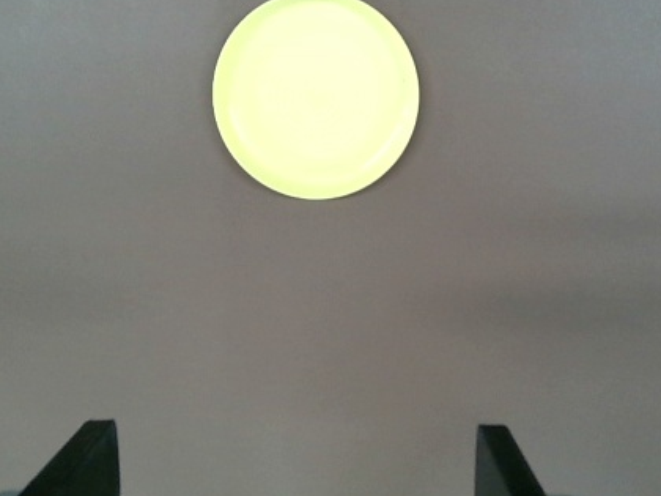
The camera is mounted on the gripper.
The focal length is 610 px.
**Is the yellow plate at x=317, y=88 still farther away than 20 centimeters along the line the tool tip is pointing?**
Yes.

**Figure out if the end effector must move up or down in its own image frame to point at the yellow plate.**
Up.

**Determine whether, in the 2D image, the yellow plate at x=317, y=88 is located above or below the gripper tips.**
Above.

